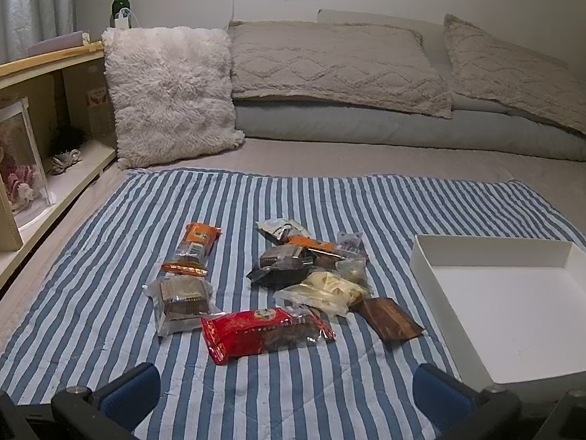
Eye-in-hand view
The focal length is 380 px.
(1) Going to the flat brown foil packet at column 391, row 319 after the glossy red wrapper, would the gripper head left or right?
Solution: right
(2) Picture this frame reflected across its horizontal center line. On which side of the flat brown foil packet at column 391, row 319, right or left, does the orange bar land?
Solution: left
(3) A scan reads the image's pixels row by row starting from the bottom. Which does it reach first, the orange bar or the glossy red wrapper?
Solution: the glossy red wrapper
